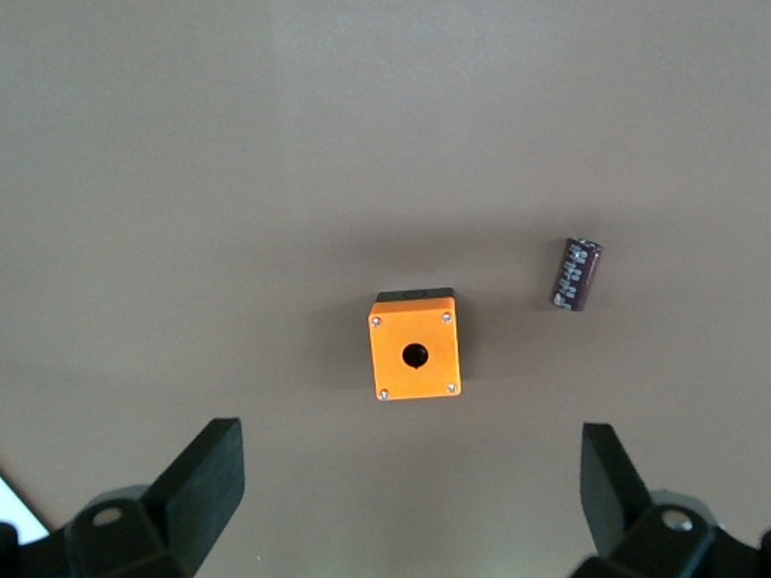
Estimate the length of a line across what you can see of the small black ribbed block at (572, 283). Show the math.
Physical size ≈ 6.2 cm
Endpoints: (566, 308), (585, 241)
Size in pixels = √((585 - 566)² + (308 - 241)²) = 70 px
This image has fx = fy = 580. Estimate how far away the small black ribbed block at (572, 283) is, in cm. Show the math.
Depth = focal length × physical size / size in pixels = 580 × 6.2 / 70 = 51.4 cm
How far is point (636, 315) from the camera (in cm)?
54.4
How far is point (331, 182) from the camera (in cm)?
51.7
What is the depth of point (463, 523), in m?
0.586
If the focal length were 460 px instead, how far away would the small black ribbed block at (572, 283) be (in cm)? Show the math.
Depth = focal length × physical size / size in pixels = 460 × 6.2 / 70 = 40.7 cm
